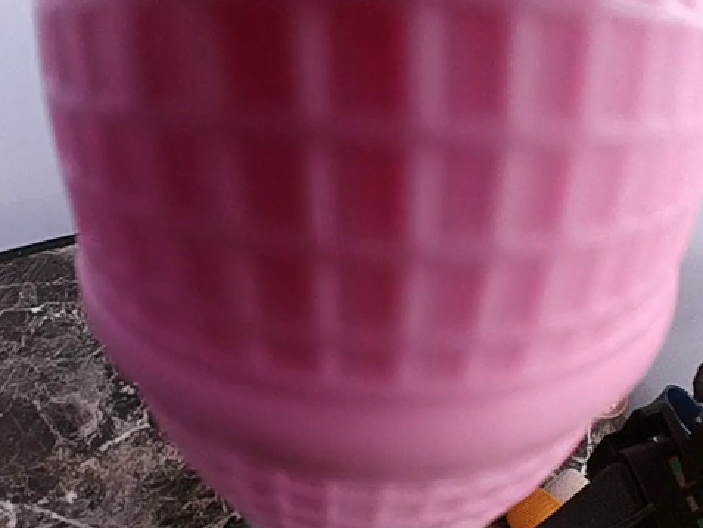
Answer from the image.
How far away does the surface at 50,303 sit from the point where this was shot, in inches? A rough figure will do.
Approximately 14 inches
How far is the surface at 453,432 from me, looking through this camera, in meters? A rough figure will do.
Approximately 0.04 meters
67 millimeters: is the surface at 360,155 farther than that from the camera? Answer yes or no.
No
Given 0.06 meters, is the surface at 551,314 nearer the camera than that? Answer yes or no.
Yes
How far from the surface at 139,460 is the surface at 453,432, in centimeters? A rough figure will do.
Approximately 31 centimeters
